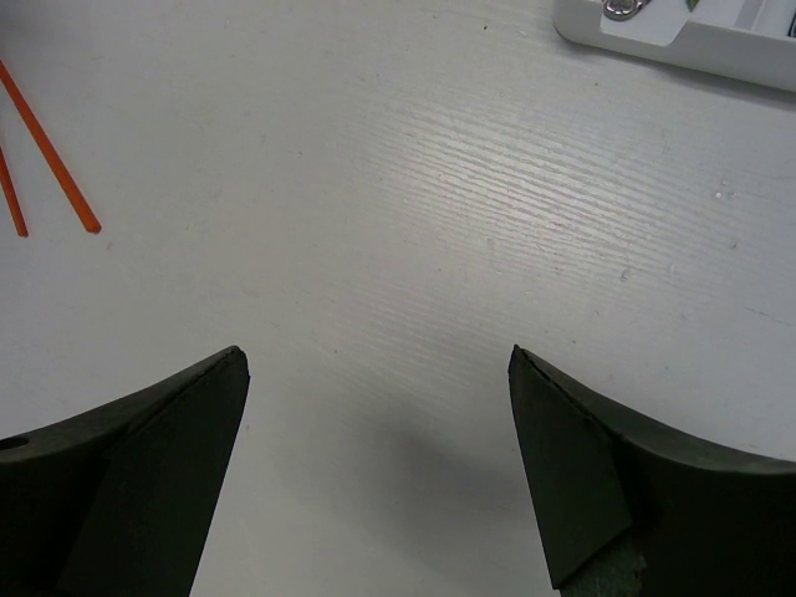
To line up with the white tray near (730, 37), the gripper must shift right.
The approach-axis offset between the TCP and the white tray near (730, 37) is 4.7 inches.
